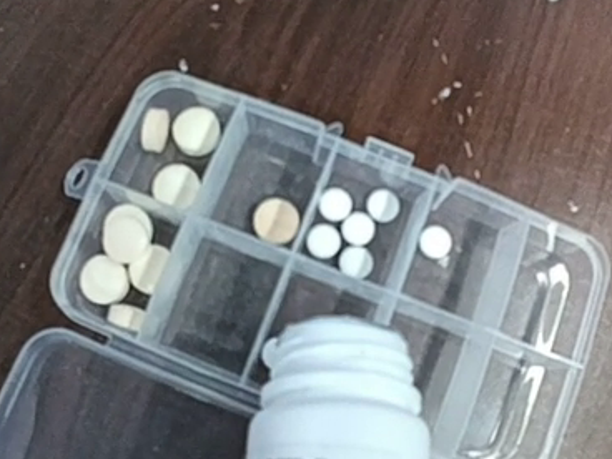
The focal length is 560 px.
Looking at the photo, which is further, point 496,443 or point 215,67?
point 215,67

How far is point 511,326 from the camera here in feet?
0.458

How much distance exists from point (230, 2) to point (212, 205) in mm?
67

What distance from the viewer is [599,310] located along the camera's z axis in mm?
144

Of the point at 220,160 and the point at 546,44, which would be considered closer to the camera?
the point at 220,160

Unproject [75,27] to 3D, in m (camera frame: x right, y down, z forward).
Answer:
(-0.071, -0.063, 0.156)

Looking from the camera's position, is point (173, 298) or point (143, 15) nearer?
point (173, 298)

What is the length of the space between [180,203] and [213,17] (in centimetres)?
6.0

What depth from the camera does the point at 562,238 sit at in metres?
0.145

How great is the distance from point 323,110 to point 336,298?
0.171 ft

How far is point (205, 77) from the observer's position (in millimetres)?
154

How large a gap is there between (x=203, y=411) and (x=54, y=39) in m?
0.119

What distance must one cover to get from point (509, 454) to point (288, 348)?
78 millimetres

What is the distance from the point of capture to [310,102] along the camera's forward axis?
154 millimetres

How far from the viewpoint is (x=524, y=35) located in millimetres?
163

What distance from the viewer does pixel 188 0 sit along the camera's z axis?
0.523 ft

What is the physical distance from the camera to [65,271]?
128 millimetres

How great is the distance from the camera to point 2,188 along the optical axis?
0.144 meters

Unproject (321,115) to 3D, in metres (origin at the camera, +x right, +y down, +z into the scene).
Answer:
(0.004, -0.031, 0.153)

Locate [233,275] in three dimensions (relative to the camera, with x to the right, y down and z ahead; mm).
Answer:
(-18, 11, 137)
